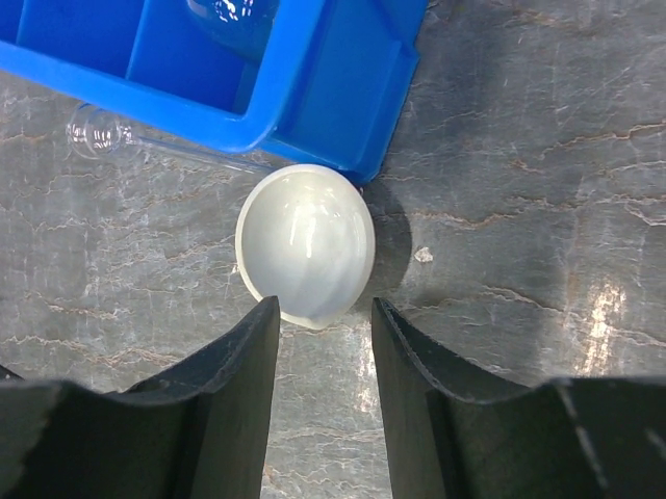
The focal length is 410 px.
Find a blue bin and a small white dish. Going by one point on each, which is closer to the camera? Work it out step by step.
Blue bin: at (323, 99), depth ≈ 11.6 cm
Small white dish: at (304, 228), depth ≈ 17.4 cm
Compare the depths: 11.6 < 17.4
Answer: blue bin
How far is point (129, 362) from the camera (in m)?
0.249
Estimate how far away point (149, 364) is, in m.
0.242
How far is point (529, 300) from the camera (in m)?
0.148
